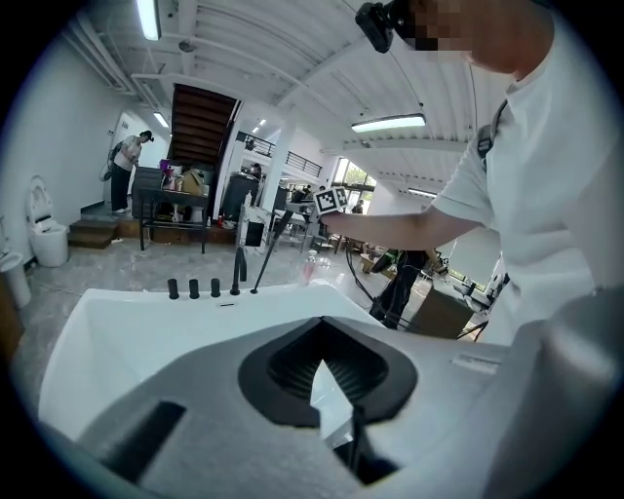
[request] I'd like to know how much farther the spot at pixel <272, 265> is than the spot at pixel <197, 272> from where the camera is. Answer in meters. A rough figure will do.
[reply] 0.9
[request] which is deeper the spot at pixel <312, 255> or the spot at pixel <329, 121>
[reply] spot at pixel <329, 121>
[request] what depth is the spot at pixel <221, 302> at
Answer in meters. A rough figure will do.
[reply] 0.6
